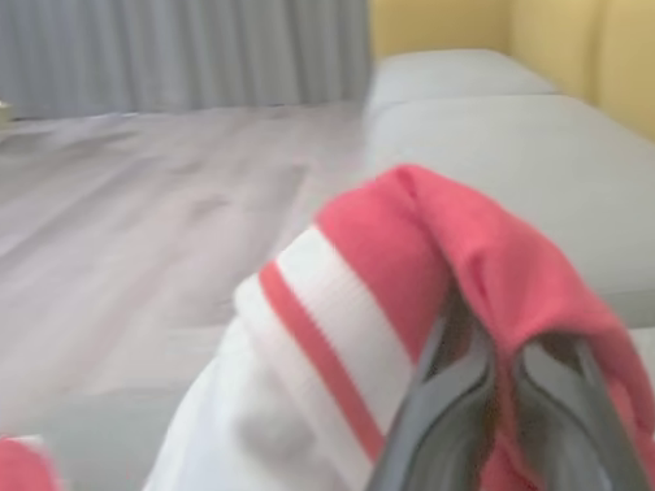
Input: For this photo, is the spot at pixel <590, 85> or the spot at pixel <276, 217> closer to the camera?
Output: The spot at pixel <590, 85>.
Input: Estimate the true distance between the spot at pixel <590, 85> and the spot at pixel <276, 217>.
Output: About 1.00m.
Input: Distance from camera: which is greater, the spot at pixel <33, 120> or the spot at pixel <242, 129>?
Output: The spot at pixel <33, 120>.
